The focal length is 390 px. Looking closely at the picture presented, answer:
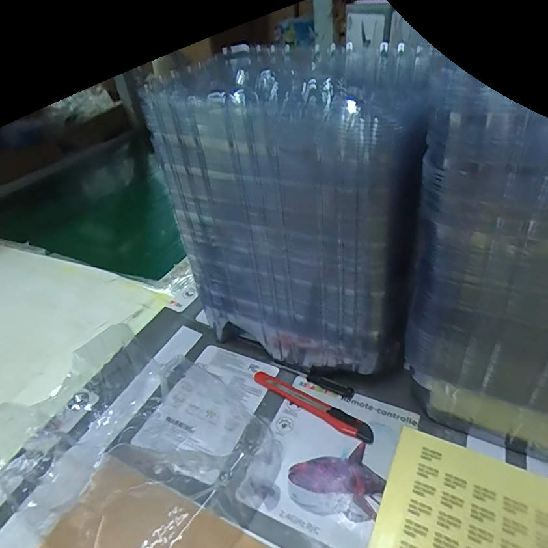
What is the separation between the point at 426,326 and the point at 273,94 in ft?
0.662

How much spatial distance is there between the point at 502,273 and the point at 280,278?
162 millimetres

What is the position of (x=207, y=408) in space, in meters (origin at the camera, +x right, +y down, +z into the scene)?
(-0.063, 0.128, 0.369)

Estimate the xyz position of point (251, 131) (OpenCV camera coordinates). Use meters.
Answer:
(-0.015, -0.093, 0.254)

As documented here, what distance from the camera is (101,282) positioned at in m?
0.530

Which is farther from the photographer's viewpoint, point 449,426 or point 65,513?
point 449,426

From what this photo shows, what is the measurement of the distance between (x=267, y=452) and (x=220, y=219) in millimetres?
199

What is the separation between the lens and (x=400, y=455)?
31.5 cm

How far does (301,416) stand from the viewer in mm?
356

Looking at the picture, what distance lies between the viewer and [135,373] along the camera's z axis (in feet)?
1.324

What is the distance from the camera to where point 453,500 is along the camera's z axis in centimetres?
28.4

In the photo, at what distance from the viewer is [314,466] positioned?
31.6 cm

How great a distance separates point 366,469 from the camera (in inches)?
12.26

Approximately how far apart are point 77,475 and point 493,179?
36.8cm

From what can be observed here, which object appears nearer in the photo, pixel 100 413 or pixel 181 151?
pixel 181 151

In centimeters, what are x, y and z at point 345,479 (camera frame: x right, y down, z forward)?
(5.6, 16.3, 30.7)

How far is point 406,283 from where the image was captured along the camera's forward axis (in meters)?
0.290

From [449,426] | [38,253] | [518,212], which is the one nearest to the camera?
[518,212]

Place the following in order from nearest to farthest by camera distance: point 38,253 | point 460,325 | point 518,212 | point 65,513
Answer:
point 518,212 → point 460,325 → point 65,513 → point 38,253

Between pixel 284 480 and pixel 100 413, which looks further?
pixel 100 413

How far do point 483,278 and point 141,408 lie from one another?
0.312 m

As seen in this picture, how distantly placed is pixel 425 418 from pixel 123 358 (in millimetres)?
304

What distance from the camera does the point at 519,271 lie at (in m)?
0.220
